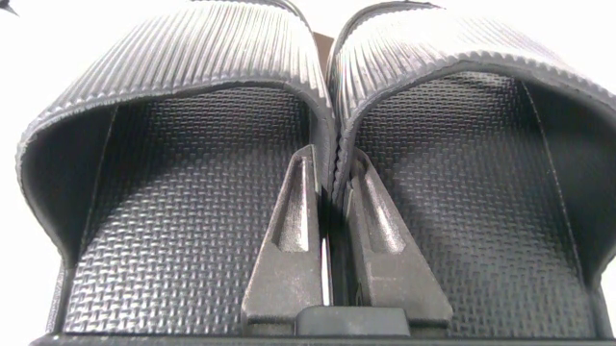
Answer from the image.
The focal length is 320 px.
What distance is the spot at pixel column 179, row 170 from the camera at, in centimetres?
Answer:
Approx. 17 centimetres
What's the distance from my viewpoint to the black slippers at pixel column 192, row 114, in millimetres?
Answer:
Approx. 186 millimetres
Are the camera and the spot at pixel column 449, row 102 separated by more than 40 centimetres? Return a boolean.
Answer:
False
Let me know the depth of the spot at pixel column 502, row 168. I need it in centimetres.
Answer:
Approx. 18 centimetres
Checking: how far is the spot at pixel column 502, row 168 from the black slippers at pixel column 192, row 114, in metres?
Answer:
Approx. 0.18 metres
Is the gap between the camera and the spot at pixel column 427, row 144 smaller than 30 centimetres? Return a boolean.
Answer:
True
